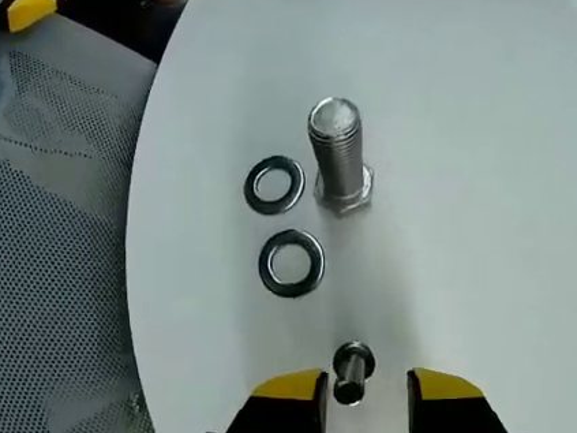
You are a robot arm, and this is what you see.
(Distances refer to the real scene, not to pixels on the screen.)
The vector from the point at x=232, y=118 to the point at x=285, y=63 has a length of 0.06 m.
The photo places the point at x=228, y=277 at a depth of 0.16 m.
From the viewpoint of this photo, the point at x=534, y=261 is 0.12 m away.
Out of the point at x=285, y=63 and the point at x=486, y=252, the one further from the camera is the point at x=285, y=63.
